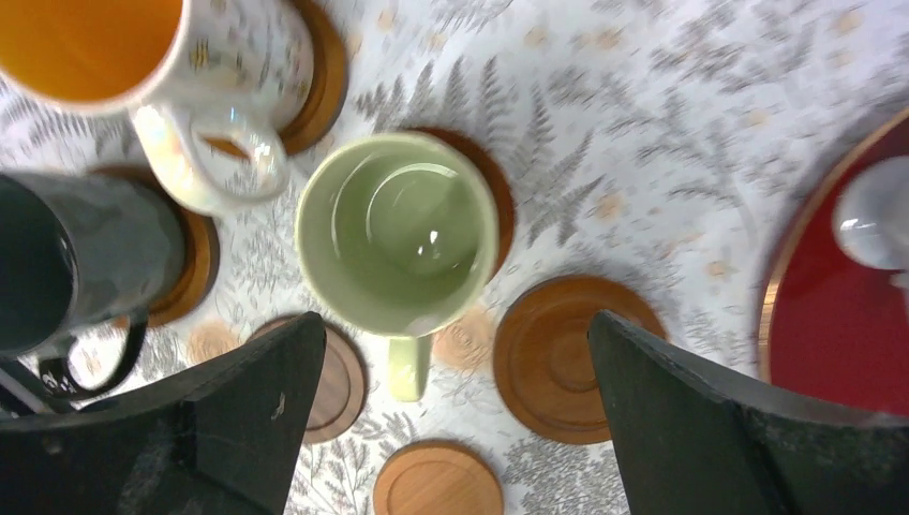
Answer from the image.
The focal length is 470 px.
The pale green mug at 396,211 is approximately 8.5cm in width.
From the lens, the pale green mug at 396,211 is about 28.3cm away.
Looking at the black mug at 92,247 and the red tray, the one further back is the red tray.
